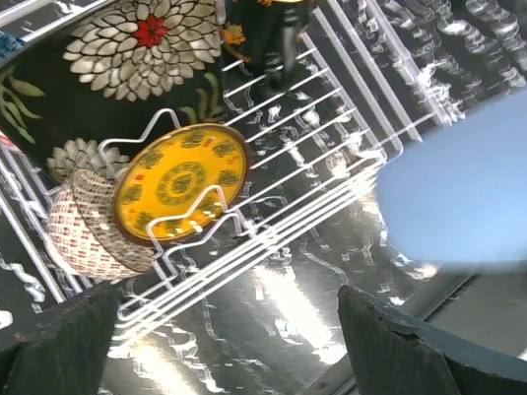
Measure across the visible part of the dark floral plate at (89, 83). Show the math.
Actual size ≈ 19.2 cm
Edge pixels: (11, 140), (218, 31)
Apparent size = √((218 − 11)² + (140 − 31)²) = 234 px
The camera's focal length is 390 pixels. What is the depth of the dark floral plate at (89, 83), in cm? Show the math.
Depth = focal length × actual size ÷ apparent size = 390 × 19.2 ÷ 234 = 32.0 cm
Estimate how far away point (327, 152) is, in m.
0.48
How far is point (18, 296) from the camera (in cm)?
43.0
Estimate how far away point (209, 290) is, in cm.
45.6
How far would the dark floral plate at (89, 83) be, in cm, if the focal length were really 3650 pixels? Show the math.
Depth = focal length × actual size ÷ apparent size = 3650 × 19.2 ÷ 234 = 299.5 cm
